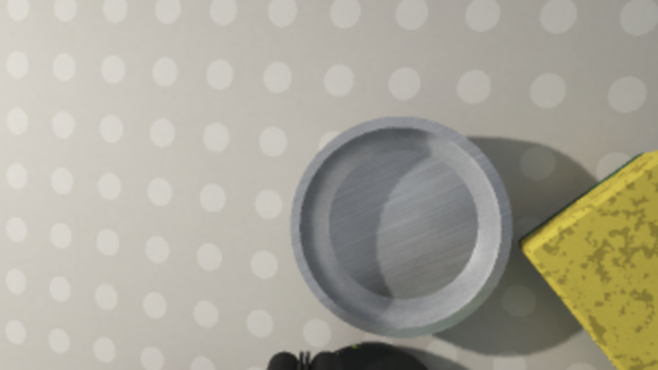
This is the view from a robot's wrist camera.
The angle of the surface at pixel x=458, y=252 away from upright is 89 degrees.
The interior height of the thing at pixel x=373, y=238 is 1.8 cm.
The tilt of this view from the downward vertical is 16 degrees.
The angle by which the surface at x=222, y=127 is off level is 0 degrees.
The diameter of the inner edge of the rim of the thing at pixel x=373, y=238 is 8.5 cm.
